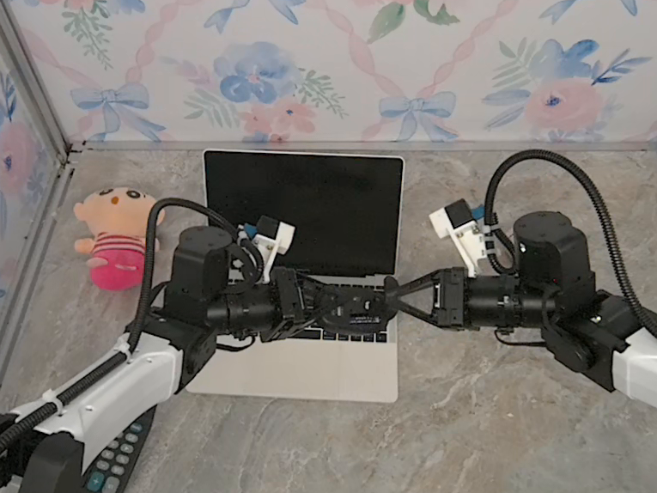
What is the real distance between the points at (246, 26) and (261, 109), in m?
0.18
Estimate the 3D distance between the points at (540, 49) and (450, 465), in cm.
69.4
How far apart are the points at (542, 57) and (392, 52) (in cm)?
26.1
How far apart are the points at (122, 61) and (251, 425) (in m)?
0.65
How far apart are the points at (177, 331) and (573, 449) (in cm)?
57.1
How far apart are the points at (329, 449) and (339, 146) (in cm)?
58.6
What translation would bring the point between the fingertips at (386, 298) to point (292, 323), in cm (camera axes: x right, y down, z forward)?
-11.0, 2.6, -2.1
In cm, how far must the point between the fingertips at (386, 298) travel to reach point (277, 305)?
12.9
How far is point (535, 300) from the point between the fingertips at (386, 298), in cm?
17.2
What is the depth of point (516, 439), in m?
0.88
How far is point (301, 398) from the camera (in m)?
0.91
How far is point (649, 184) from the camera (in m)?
1.18
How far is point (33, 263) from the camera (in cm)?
109.1
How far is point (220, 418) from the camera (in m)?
0.90
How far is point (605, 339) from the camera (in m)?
0.58
